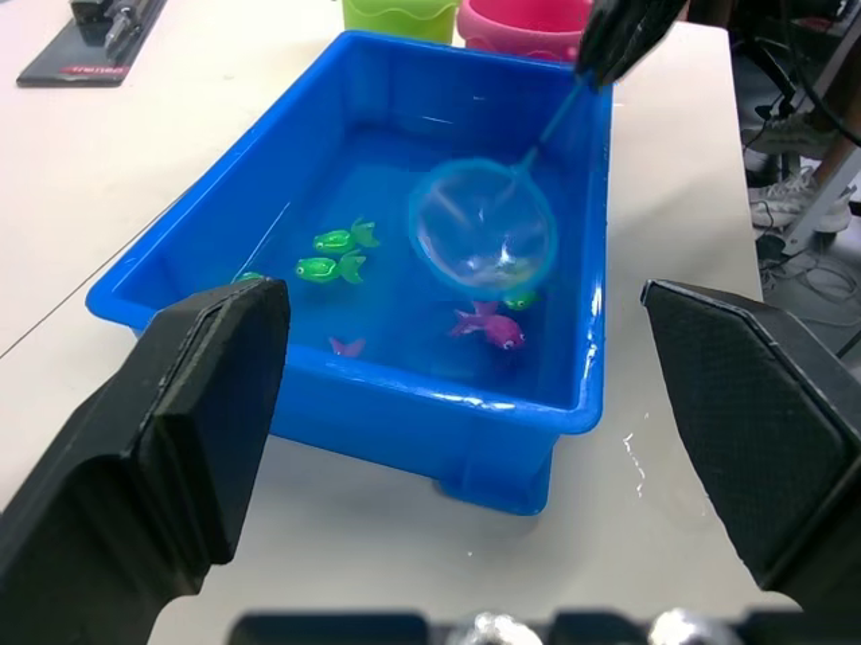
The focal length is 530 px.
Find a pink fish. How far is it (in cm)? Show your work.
Location: (503, 332)
Endpoints: (457, 314), (521, 331)
Apparent size = √((521 − 457)² + (331 − 314)²) = 66 px
Real size ≈ 3.3 cm
Distance = focal length × real size / apparent size = 530 × 3.3 / 66 = 26.5 cm
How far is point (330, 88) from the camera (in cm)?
32.9
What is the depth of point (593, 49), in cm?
25.6
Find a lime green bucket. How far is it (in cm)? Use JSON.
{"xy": [413, 19], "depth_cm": 38.4}
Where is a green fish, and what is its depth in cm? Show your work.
Location: (315, 269)
Endpoints: (296, 265), (358, 267)
Apparent size = √((358 − 296)² + (267 − 265)²) = 62 px
Real size ≈ 3.3 cm
Distance = focal length × real size / apparent size = 530 × 3.3 / 62 = 28.2 cm
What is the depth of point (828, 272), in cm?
124.7
